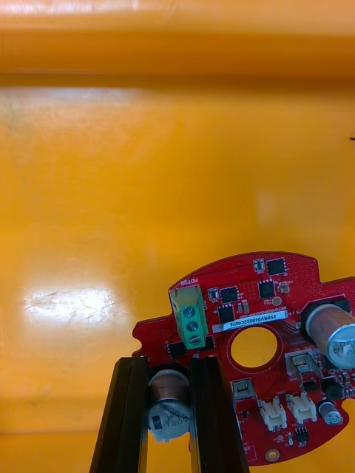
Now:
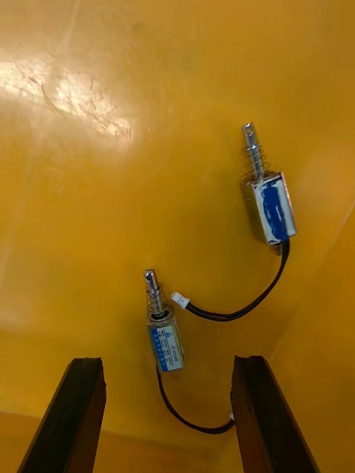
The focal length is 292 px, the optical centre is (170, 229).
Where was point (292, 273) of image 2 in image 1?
out of view
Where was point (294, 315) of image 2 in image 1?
out of view
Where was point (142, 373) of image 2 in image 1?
out of view
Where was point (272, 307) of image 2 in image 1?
out of view
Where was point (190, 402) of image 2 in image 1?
out of view
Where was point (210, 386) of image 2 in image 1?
out of view
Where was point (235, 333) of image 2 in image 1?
out of view
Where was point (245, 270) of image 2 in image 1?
out of view
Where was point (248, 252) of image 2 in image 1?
out of view
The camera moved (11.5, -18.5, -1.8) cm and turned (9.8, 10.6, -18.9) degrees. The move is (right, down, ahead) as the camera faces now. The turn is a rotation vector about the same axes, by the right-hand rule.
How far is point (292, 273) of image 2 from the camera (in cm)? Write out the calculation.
In image 1: out of view, so can't triangulate
Depth ≈ 15.2 cm
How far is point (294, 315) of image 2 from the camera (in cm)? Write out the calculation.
In image 1: out of view, so can't triangulate
Depth ≈ 15.9 cm
